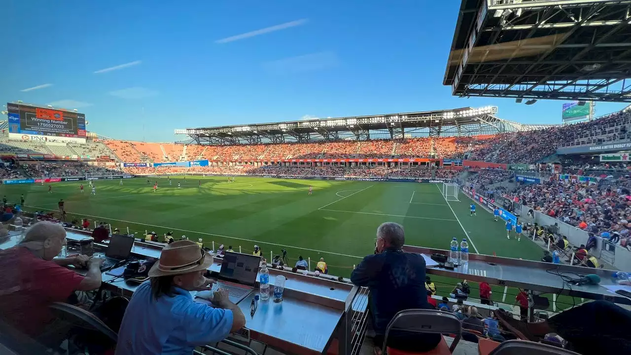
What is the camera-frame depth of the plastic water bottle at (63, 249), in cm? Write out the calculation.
Edge pixels: (65, 237), (57, 258)
Real size parallel to the image plane ≈ 39.0 cm
Size in pixels = √((65 - 57)² + (258 - 237)²) = 22 px
Focal length ≈ 250 px
Distance from the camera = focal length · real size / size in pixels = 250 · 39.0 / 22 = 443.2 cm
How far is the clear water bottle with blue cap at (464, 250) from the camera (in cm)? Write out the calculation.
Edge pixels: (464, 238), (464, 264)
Real size parallel to the image plane ≈ 36.4 cm
Size in pixels = 264 - 238 = 26 px
Distance from the camera = focal length · real size / size in pixels = 250 · 36.4 / 26 = 350.0 cm
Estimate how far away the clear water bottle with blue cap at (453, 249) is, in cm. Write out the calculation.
Edge pixels: (455, 237), (453, 264)
Real size parallel to the image plane ≈ 39.0 cm
Size in pixels = √((455 - 453)² + (264 - 237)²) = 27 px
Distance from the camera = focal length · real size / size in pixels = 250 · 39.0 / 27 = 361.1 cm
